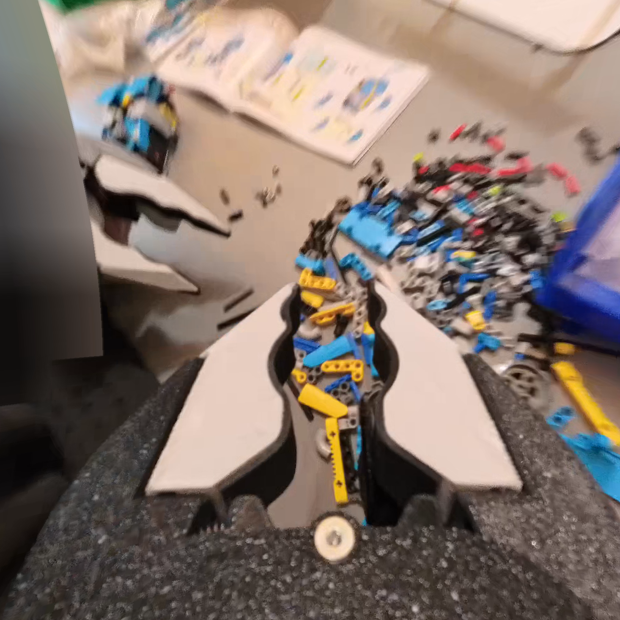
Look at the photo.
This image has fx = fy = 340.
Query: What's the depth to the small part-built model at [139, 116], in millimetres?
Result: 389 millimetres
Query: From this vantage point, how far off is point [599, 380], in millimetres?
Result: 202 millimetres
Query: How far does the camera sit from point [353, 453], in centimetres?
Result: 23.3 centimetres
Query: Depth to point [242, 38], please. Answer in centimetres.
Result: 43.4 centimetres
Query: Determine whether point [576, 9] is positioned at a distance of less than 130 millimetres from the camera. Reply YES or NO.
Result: NO
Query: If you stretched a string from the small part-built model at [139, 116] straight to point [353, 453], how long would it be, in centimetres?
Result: 40.2 centimetres
